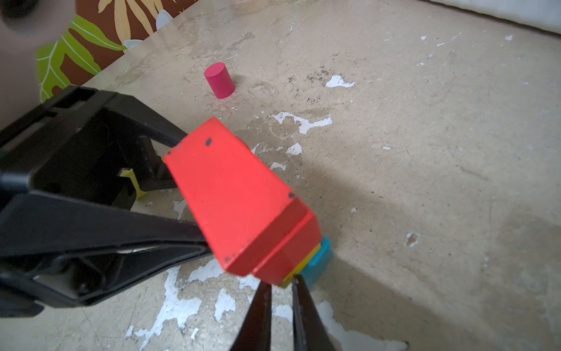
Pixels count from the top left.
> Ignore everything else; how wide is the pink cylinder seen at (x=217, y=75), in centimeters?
The pink cylinder seen at (x=217, y=75): about 2.8 centimeters.
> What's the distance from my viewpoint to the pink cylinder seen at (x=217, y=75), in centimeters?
24.4 centimeters, roughly.
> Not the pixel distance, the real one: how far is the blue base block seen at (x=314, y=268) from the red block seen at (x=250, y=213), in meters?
Around 0.066 meters, point to point.
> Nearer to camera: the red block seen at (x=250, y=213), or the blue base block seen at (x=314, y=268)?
The red block sits closer.
